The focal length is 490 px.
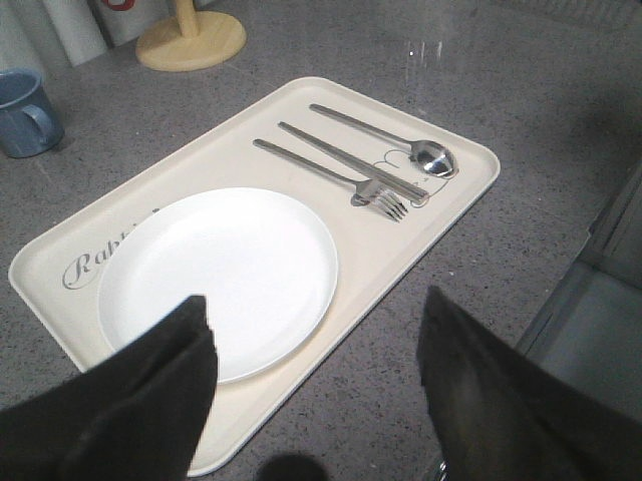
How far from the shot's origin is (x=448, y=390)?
0.10m

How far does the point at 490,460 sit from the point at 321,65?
0.59 meters

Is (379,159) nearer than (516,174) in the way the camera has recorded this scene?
No

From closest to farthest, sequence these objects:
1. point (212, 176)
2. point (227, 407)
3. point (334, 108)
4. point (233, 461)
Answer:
point (233, 461) → point (227, 407) → point (212, 176) → point (334, 108)

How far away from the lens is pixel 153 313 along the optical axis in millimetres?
382

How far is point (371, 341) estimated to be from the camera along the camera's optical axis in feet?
1.15

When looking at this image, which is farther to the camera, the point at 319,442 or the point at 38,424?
the point at 319,442

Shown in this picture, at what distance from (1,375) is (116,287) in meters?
0.10

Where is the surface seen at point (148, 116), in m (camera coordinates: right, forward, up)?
(-0.204, 0.583, 0.120)

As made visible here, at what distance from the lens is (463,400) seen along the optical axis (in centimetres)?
9.2

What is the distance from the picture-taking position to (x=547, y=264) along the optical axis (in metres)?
0.38

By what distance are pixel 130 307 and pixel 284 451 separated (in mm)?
166

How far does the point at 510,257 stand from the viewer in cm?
38.7

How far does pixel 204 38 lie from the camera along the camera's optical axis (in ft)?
2.27

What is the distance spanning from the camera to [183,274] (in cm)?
40.6

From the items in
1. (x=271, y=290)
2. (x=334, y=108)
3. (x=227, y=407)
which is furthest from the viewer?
(x=334, y=108)

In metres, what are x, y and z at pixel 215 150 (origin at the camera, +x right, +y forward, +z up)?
(-0.113, 0.522, 0.072)

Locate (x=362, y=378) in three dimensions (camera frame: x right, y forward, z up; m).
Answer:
(0.027, 0.331, -0.107)

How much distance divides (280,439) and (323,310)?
3.57 inches

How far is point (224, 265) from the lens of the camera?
1.342ft

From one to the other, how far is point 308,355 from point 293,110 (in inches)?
12.07

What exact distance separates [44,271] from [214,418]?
0.21 metres

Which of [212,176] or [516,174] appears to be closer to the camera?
[516,174]
